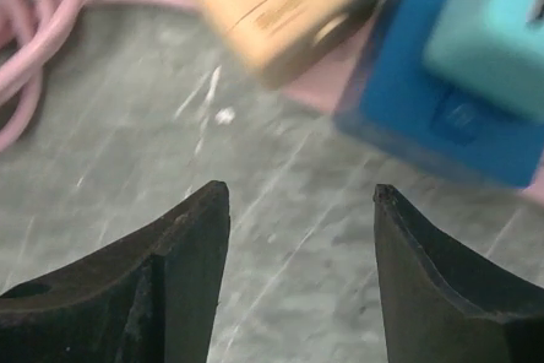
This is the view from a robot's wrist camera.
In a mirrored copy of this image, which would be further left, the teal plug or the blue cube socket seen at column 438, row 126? the teal plug
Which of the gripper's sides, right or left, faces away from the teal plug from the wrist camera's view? left
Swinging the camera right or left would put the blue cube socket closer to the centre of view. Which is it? right
